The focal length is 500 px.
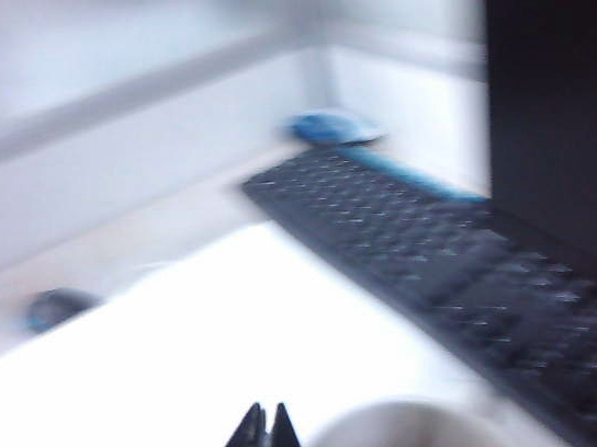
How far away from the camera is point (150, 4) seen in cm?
60.7

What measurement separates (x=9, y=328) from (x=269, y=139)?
0.42 meters

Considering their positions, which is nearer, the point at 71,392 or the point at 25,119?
the point at 71,392

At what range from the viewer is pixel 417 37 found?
1.857 ft

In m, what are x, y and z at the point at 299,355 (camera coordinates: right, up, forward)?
(0.000, -0.096, 0.362)

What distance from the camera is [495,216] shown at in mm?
296

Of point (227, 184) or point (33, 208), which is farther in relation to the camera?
point (227, 184)

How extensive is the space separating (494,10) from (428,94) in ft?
1.16

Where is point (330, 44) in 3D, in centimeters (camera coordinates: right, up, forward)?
(4.7, 26.0, 72.0)

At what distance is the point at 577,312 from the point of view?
30.2 cm

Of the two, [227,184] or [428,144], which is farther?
[227,184]

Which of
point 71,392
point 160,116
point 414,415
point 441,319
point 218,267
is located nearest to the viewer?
point 414,415

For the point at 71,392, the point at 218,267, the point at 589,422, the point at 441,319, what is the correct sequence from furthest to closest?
the point at 218,267 > the point at 71,392 > the point at 441,319 > the point at 589,422

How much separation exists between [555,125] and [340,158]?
0.32 metres

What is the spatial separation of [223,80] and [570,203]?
0.54 meters

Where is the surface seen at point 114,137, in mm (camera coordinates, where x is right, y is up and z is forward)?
(-235, 110, 648)

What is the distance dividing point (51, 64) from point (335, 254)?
412mm

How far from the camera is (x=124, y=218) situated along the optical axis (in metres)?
0.69

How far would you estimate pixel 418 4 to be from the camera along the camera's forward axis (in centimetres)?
55.0

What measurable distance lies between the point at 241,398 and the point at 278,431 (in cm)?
27.1

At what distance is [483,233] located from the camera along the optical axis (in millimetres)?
383

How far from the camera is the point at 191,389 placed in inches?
14.17

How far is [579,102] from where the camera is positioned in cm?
20.7
